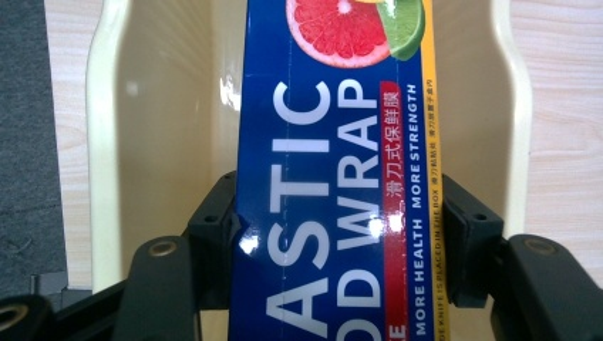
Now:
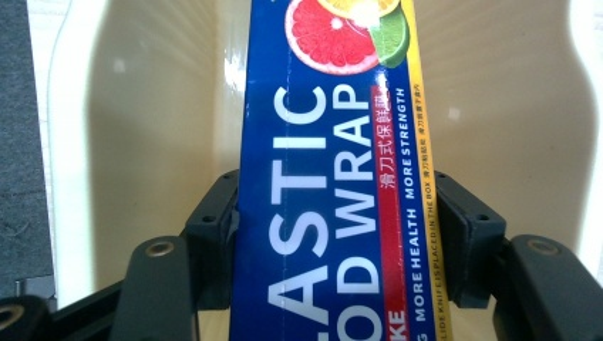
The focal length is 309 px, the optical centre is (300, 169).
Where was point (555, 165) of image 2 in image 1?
[496, 136]
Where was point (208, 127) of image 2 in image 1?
[206, 127]
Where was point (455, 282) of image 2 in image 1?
on the gripper
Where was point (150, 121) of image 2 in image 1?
[157, 113]
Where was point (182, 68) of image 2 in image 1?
[183, 72]
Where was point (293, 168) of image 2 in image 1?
moved
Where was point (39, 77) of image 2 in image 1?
[54, 87]
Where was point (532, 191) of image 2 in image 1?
[482, 160]
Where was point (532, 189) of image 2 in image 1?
[482, 159]
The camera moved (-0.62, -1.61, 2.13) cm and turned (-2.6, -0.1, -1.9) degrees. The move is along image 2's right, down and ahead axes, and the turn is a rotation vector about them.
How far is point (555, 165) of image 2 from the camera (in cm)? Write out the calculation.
Same point in image 1: (496, 136)
Lens distortion: small
Corrected for the turn = (496, 136) rotated by (2.6, 0.1, 1.9) degrees = (499, 128)
Disparity in x = 499 − 555 = -56 px
Pixels from centre = 499 − 300 = 199 px
Depth = (focal length × move right − pixels from centre × move ahead) / disparity = (309 × (-0.62) − 199 × 2.13) / (-56) = (-191.58 − 423.87) / (-56) = -615.45 / (-56) = 11.0 cm
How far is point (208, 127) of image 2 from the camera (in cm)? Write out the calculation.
Same point in image 1: (206, 127)
Lens distortion: small
Corrected for the turn = (206, 127) rotated by (2.6, 0.1, 1.9) degrees = (208, 110)
Disparity in y = 110 − 127 = -17 px
Pixels from centre = 110 − 169 = -59 px
Depth = (focal length × move down − pixels from centre × move ahead) / disparity = (309 × (-1.61) − (-59) × 2.13) / (-17) = (-497.49 − (-125.67)) / (-17) = -371.82 / (-17) = 21.9 cm
